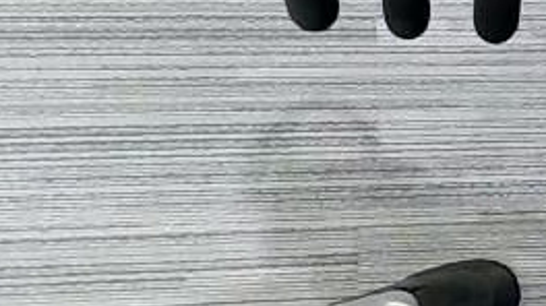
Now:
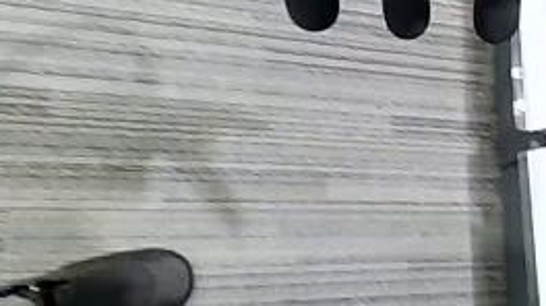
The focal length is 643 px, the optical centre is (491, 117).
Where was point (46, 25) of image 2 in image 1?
[369, 66]
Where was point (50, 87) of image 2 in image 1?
[379, 119]
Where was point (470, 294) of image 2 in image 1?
out of view
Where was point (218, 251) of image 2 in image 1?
[536, 261]
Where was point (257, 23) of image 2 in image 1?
[540, 40]
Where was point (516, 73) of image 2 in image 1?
out of view
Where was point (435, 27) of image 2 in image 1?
out of view
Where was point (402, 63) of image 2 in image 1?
out of view
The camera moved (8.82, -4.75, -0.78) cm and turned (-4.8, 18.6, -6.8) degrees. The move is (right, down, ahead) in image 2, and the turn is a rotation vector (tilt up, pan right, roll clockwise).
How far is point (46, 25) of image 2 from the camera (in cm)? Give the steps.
In image 1: (369, 66)
Lens distortion: small
Without the rotation = (369, 66) rotated by (4.8, -18.6, 6.8) degrees = (139, -29)
Parallax in x = 139 - 46 = 93 px
Pixels from centre = 139 - 491 = -352 px
Depth = (focal length * move right - pixels from centre * move ahead) / parallax = (643 * 8.82 - (-352) * (-0.78)) / 93 = (5671.26 - 274.56) / 93 = 5396.7 / 93 = 58.0 cm
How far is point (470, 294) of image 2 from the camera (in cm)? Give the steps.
In image 1: out of view, so can't triangulate
Estimated depth ≈ 70.0 cm
